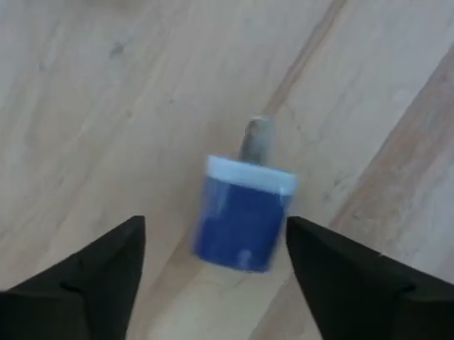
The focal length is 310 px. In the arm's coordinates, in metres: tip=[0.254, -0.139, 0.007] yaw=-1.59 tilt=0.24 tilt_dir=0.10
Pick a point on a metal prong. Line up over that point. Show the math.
Metal prong: at (256, 144)
Where the gripper would land: (215, 226)
Error right in the picture ≈ 0.016 m
Error up in the picture ≈ 0.029 m
Picture right, in the arm's axes = (cos(yaw), sin(yaw)) = (cos(-1.59), sin(-1.59)) = (-0.019, -1.000)
Picture up, in the arm's axes = (-sin(yaw), cos(yaw)) = (1.000, -0.019)
Move = error right × picture right + error up × picture up = 0.016 × (-0.019, -1.000) + 0.029 × (1.000, -0.019) = (0.029, -0.017) m
Goal = tip + move = (0.254, -0.139) + (0.029, -0.017) = (0.283, -0.156) m
Distance to move = √(0.029² + (-0.017)²) = 0.034 m
Already lined up (within 0.02 m)? 0.034 ≥ 0.02, so no
